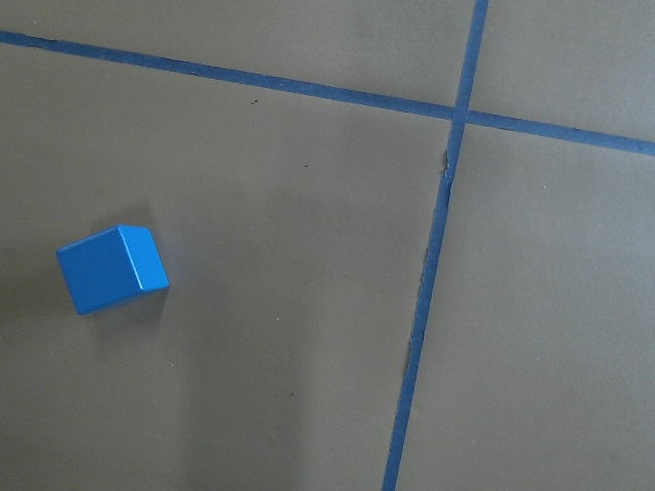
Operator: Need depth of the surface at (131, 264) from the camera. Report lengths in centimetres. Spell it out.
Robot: Thirty-two centimetres
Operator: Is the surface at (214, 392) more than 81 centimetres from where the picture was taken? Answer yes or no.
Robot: No
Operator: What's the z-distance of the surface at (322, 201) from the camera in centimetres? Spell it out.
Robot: Thirty-seven centimetres
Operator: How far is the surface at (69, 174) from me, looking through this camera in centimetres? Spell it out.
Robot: Thirty-eight centimetres
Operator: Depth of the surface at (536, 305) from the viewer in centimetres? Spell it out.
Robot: Thirty-six centimetres
